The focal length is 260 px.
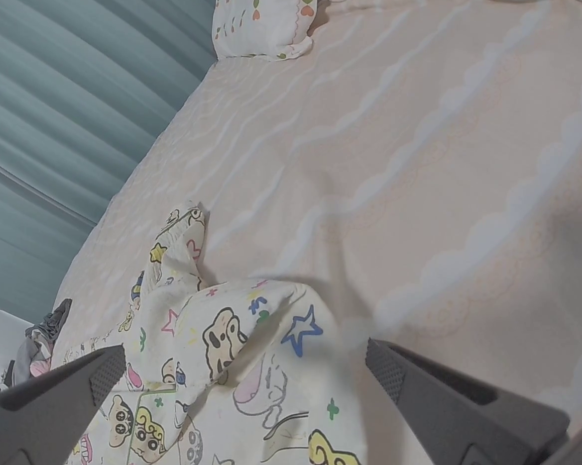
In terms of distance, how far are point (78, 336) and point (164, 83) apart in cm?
125.0

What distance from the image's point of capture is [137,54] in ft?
3.169

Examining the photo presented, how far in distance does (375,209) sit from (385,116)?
83mm

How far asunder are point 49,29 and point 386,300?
1.666 meters

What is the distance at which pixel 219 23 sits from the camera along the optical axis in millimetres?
648

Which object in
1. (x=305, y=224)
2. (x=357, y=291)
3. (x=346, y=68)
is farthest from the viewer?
(x=346, y=68)

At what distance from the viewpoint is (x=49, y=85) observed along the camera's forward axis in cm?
83.3

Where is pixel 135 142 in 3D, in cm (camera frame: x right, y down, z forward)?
(-86.6, -51.3, 122.6)

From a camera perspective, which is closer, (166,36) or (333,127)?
(333,127)

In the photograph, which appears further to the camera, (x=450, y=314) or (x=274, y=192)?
(x=274, y=192)

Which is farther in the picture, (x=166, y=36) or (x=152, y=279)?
(x=166, y=36)

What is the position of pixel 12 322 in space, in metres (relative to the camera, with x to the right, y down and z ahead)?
(-2.639, 0.952, 1.515)

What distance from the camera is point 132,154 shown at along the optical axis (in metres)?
1.259

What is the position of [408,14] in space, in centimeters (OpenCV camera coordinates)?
(14.5, -23.7, 22.6)

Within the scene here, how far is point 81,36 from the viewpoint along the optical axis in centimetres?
77.9

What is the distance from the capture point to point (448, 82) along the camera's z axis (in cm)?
16.0

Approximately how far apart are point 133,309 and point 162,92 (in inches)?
51.17

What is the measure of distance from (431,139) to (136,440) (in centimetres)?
31.1

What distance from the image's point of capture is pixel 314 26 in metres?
0.384

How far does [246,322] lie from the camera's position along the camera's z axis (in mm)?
136

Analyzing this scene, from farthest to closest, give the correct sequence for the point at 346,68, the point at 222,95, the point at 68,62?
the point at 68,62 > the point at 222,95 > the point at 346,68

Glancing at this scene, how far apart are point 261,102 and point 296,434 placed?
38.4cm

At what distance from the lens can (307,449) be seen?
0.352 feet
